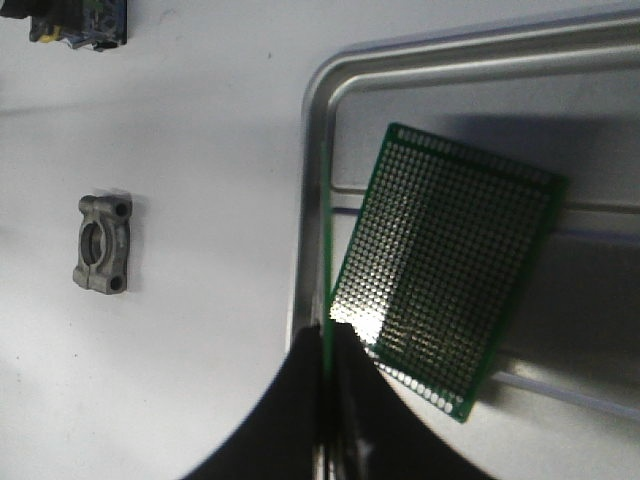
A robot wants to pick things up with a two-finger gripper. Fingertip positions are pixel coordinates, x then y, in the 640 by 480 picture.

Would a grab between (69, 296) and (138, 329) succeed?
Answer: No

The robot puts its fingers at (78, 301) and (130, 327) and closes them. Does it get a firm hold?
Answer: No

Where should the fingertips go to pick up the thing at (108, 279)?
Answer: [[86, 295], [130, 185]]

